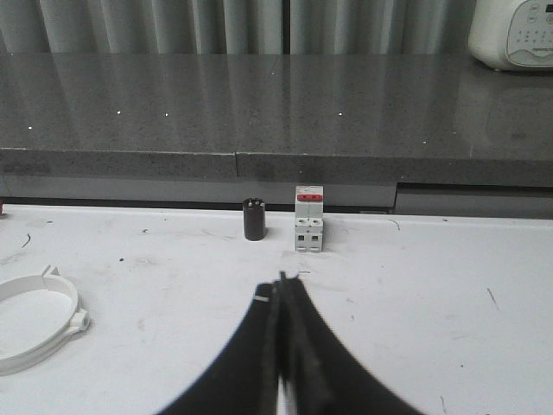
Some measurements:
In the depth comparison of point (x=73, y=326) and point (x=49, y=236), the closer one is point (x=73, y=326).
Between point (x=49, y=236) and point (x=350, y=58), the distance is 79 cm.
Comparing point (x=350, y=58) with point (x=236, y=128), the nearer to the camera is point (x=236, y=128).
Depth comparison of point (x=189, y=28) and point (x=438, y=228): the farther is point (x=189, y=28).
